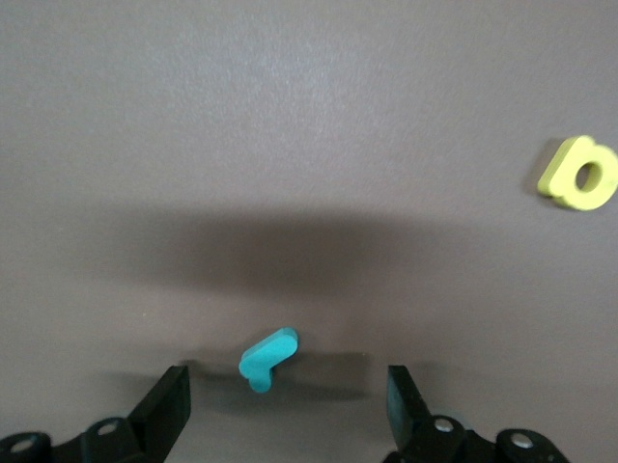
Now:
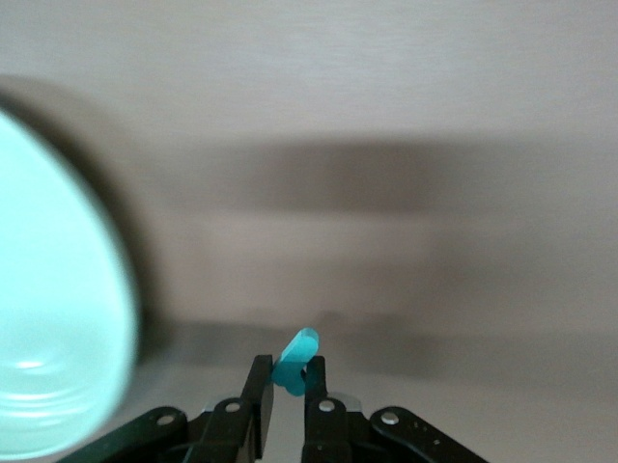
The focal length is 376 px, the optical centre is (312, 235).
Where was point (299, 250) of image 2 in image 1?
[43, 179]
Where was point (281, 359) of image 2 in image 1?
moved
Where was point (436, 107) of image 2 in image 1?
[208, 32]
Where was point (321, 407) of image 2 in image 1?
on the gripper
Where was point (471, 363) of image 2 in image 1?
[243, 341]
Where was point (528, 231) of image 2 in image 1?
[302, 186]
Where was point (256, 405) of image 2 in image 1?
on the gripper
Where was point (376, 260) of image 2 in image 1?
[135, 203]
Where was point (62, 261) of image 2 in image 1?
out of view
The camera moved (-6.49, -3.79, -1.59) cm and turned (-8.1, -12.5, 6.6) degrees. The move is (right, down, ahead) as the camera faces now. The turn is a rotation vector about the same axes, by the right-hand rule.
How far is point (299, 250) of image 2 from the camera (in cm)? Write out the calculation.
In image 1: (43, 179)
Lens distortion: small
Corrected for the turn = (43, 179) rotated by (8.1, 12.5, -6.6) degrees = (140, 158)
Disparity in x = 140 - 299 = -159 px
Pixels from centre = 140 - 312 = -172 px
Depth = (focal length * move right - pixels from centre * move ahead) / disparity = (376 * (-6.49) - (-172) * (-1.59)) / (-159) = (-2440.24 - 273.48) / (-159) = -2713.72 / (-159) = 17.1 cm
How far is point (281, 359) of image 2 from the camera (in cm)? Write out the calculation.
In image 1: it moved, so can't triangulate
Estimated depth ≈ 14.5 cm
